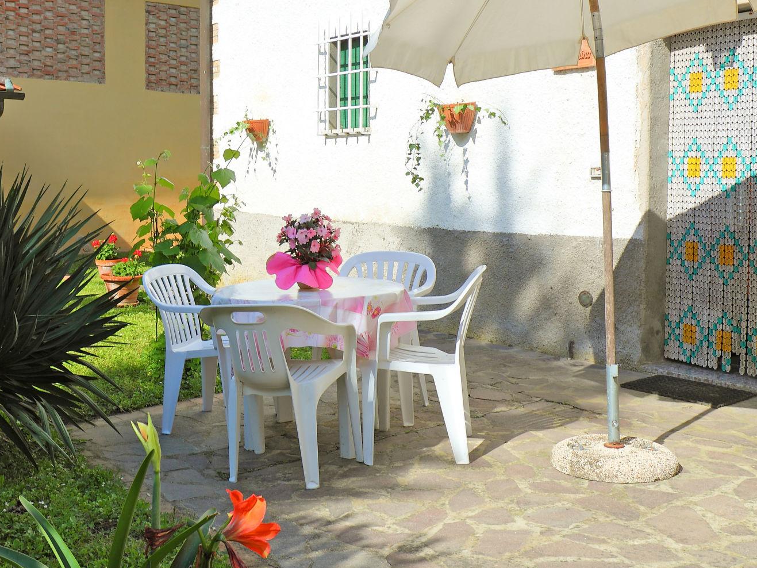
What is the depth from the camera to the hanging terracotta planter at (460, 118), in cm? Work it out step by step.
Opposite edges: (437, 108), (478, 108)
Actual span across the line of sight ≈ 34.8 cm
Apparent span = 478 - 437 = 41 px
Focal length ≈ 880 px
Distance = focal length · actual span / apparent span = 880 · 34.8 / 41 = 746.9 cm
